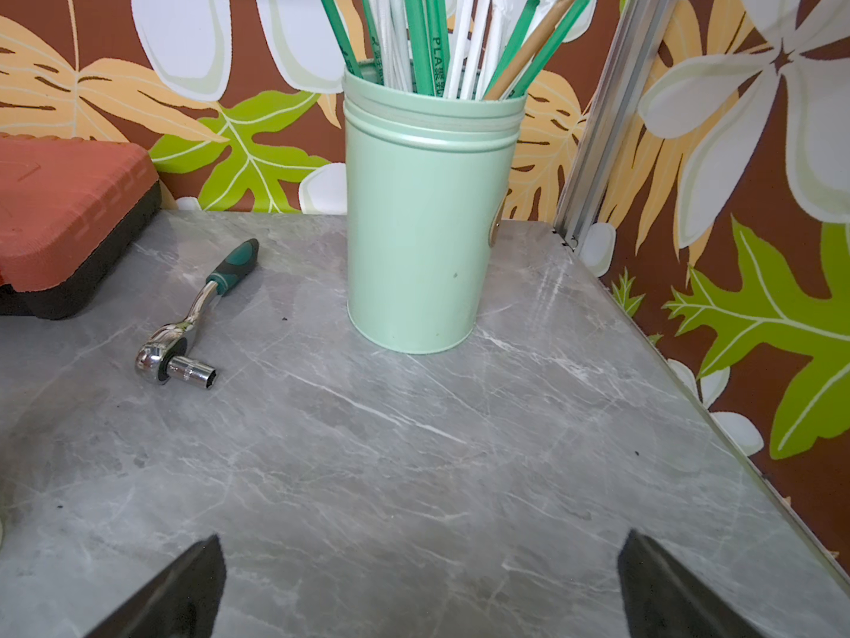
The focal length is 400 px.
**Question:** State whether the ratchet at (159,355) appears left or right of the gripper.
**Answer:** left

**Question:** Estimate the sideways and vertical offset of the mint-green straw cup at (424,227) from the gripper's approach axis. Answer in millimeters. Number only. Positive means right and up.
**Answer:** (5, 36)

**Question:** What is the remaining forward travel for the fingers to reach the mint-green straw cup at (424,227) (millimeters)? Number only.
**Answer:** 171

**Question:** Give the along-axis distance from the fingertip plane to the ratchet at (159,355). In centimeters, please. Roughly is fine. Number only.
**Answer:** 14

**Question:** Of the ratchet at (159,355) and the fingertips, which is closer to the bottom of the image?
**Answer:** the fingertips

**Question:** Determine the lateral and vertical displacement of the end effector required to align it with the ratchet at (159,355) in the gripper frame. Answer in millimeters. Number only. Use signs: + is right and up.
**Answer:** (-152, -28)

